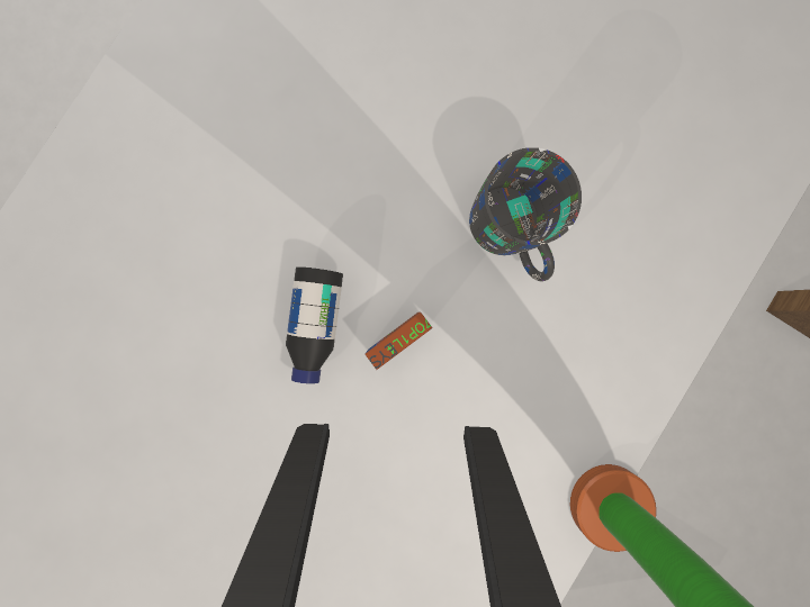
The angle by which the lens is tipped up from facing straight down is 2°.
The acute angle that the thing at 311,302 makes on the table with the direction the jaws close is 84°.
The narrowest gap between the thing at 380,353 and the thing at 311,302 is 3.6 centimeters.
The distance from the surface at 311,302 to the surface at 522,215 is 25.9 centimeters.
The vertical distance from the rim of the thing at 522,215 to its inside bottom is 9.5 centimeters.
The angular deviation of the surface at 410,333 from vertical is 90°.
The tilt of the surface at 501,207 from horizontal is 0°.
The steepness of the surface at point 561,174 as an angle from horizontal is 89°.
